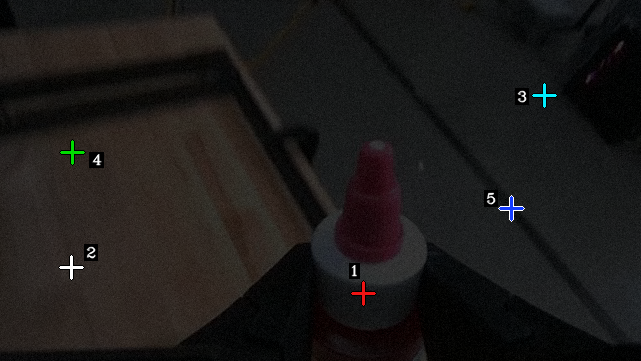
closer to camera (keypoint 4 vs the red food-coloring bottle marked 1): the red food-coloring bottle marked 1
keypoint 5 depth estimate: 176.4 cm
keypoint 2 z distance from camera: 41.2 cm
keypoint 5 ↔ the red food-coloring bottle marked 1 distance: 186.4 cm
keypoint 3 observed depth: 236.2 cm
